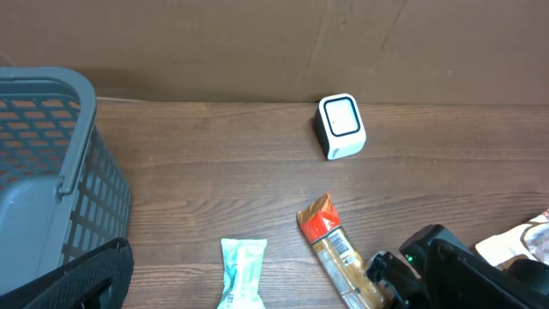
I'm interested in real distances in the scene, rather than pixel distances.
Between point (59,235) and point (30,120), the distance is 23.7 centimetres.
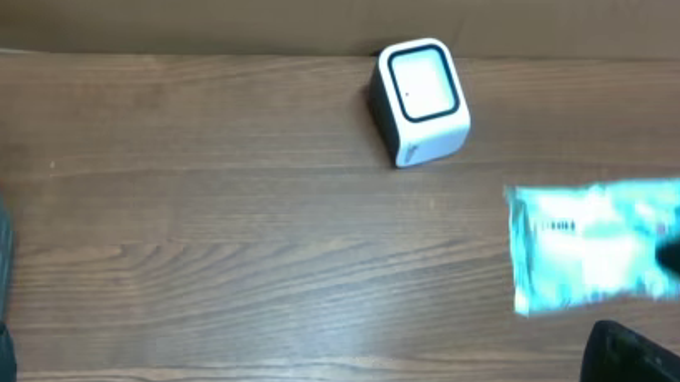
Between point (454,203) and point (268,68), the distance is 28.3 centimetres.
